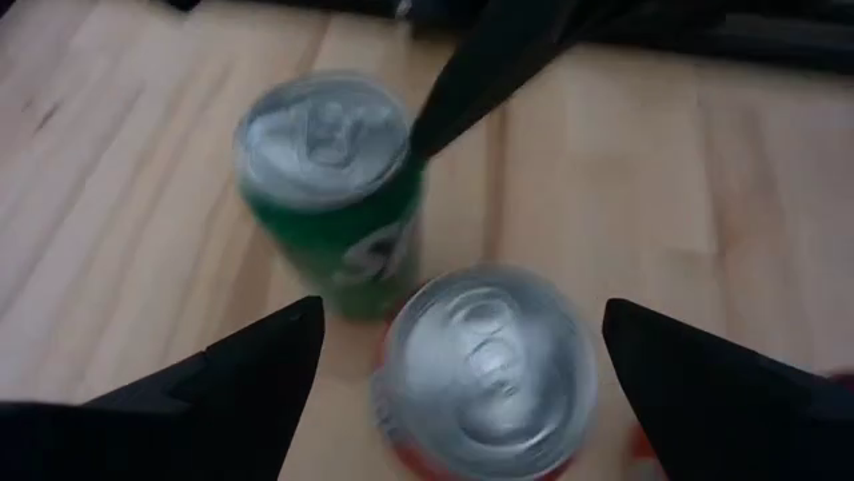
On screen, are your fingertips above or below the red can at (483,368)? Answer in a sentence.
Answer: In the photo, the fingertips are above the red can at (483,368).
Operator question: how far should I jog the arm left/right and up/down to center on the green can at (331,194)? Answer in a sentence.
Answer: The horizontal and vertical correction to target the green can at (331,194) is 1.6 in to the left and 1.0 in up.
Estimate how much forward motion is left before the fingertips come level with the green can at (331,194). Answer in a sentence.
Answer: Along the gripper's pointing direction, the green can at (331,194) lies ahead of the fingertips by 1.3 in.
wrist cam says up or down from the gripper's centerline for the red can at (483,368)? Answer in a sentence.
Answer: For the fingers to point right at the red can at (483,368), the wrist-cam view says move down.
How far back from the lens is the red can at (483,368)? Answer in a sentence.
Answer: The camera is separated from the red can at (483,368) by 4.4 in.
